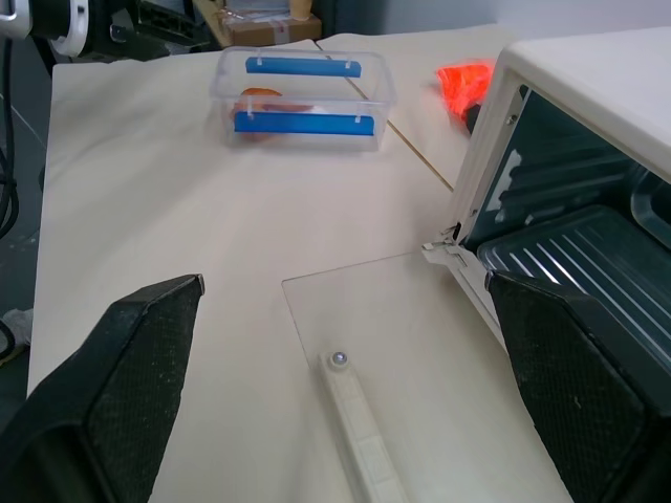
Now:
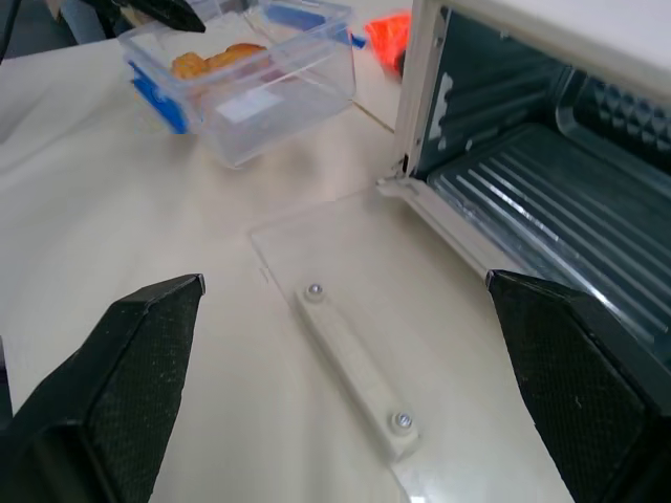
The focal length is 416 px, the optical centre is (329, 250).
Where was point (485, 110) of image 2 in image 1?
[553, 189]
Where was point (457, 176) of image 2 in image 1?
[510, 253]
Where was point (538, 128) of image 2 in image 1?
[608, 212]
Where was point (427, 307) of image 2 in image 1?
[456, 396]
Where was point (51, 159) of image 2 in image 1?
[110, 169]
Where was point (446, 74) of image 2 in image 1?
[515, 151]
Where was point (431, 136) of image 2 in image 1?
[489, 208]
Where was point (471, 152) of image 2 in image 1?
[530, 228]
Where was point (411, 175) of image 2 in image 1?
[461, 244]
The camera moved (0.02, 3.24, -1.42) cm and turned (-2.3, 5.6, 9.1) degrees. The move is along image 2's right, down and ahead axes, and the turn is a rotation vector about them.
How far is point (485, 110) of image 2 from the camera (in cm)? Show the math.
Match in image 1: (553, 189)
Lens distortion: small
Corrected for the turn = (553, 189) rotated by (2.3, -5.6, -9.1) degrees = (492, 145)
Disparity in y = 145 − 110 = 35 px
Pixels from centre = 145 − 250 = -105 px
Depth = (focal length × move down − pixels from centre × move ahead) ÷ disparity = (416 × 3.24 − (-105) × (-1.42)) ÷ 35 = (1347.84 − 149.1) ÷ 35 = 1198.74 ÷ 35 = 34.2 cm
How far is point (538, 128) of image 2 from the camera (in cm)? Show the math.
Match in image 1: (608, 212)
Lens distortion: small
Corrected for the turn = (608, 212) rotated by (2.3, -5.6, -9.1) degrees = (544, 159)
Disparity in y = 159 − 128 = 31 px
Pixels from centre = 159 − 250 = -91 px
Depth = (focal length × move down − pixels from centre × move ahead) ÷ disparity = (416 × 3.24 − (-91) × (-1.42)) ÷ 31 = (1347.84 − 129.22) ÷ 31 = 1218.62 ÷ 31 = 39.3 cm
